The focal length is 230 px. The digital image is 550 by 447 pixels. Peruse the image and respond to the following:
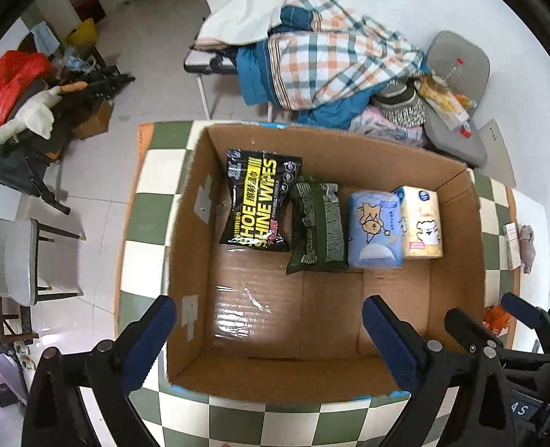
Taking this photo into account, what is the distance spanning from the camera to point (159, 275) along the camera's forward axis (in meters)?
0.277

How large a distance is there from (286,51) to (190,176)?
715mm

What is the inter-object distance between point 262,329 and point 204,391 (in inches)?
4.79

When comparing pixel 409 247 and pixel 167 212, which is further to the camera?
pixel 167 212

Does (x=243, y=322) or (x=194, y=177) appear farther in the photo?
(x=243, y=322)

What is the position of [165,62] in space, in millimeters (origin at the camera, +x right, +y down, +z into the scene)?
(-833, -1254, 1289)

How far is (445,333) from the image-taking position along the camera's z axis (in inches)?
8.64

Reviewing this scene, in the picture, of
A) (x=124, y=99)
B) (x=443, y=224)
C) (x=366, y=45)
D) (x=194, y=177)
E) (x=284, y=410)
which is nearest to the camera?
(x=194, y=177)

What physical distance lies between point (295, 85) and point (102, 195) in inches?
45.72

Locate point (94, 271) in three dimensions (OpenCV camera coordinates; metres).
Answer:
(-0.988, 0.258, 0.943)

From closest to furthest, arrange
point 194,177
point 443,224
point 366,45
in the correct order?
1. point 194,177
2. point 443,224
3. point 366,45

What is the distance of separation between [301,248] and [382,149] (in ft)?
0.474

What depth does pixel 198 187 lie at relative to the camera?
225 mm

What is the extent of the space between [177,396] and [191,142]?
1.268 ft

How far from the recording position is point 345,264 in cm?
27.1

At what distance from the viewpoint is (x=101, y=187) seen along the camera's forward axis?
41.25 inches

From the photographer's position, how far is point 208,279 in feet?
0.893

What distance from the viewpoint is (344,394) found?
0.505 ft

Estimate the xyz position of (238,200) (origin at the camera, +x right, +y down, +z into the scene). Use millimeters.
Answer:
(-42, -26, 257)

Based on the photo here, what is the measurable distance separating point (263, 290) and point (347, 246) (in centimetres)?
11.8

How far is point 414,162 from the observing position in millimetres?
232

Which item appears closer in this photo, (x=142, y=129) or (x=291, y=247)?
(x=291, y=247)

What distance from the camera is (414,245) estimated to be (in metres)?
0.246
